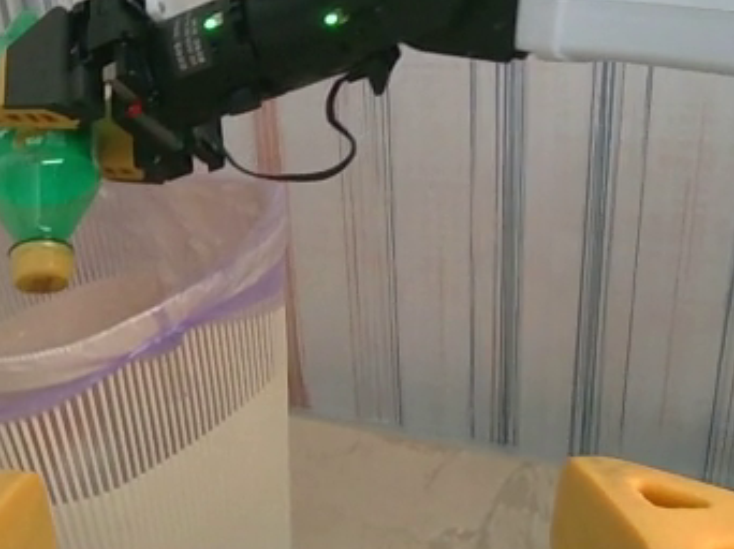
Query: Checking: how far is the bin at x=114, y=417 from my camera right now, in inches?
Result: 17.6
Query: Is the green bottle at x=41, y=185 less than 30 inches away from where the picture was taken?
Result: yes
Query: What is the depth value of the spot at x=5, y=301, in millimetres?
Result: 620
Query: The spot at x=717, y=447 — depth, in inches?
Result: 31.1
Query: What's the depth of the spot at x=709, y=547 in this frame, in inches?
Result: 2.9
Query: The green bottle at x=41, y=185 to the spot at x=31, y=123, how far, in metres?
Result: 0.032
